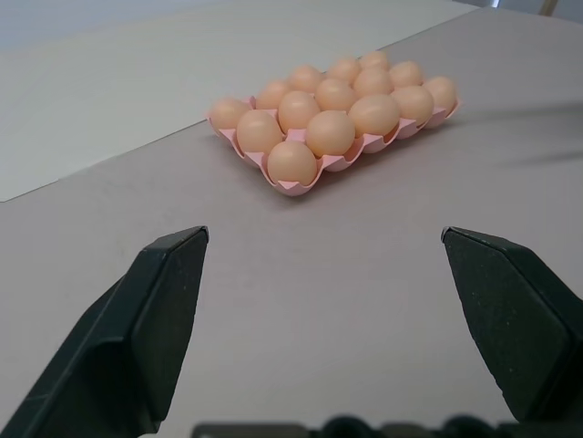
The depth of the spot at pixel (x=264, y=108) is 33.6 centimetres.
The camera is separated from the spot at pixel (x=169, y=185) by 30.6 centimetres.
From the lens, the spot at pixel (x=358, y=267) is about 24.0 centimetres away.
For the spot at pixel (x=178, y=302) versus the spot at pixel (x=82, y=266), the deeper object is the spot at pixel (x=82, y=266).
